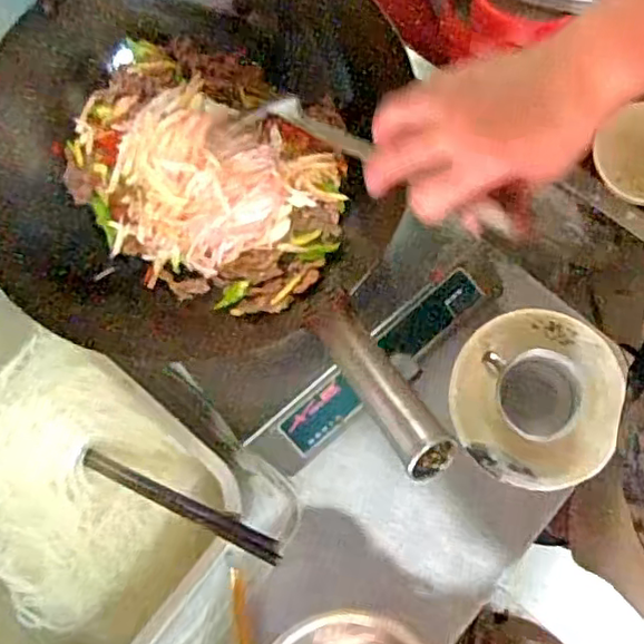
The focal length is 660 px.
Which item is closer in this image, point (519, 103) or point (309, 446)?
point (519, 103)

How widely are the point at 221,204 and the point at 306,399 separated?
0.668 feet

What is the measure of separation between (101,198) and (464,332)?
0.378m

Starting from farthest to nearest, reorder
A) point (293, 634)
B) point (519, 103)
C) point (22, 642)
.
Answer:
point (22, 642), point (293, 634), point (519, 103)

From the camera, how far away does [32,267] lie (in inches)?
24.34

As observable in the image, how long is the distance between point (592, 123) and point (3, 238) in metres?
0.492

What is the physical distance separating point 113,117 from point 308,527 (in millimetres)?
450

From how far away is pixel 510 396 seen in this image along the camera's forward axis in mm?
655

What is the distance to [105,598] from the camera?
72.4 cm

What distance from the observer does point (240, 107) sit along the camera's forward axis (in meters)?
0.660

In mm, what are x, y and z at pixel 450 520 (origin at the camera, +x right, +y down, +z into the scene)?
(142, 207, 723)

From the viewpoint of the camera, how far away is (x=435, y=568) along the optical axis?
2.328 ft

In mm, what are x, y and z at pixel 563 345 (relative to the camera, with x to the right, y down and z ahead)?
(250, 23, 662)

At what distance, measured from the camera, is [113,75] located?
25.37 inches

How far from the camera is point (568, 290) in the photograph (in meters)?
0.727

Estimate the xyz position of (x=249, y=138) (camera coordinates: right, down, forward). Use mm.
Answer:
(-65, -175, 625)

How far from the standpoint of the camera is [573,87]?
35.7 cm

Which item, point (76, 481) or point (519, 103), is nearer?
point (519, 103)

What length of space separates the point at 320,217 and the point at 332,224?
0.060 ft

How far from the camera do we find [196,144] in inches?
24.19

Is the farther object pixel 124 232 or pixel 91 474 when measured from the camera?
pixel 91 474

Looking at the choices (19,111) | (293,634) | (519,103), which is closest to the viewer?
(519,103)

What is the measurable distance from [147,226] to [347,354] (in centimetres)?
25.1
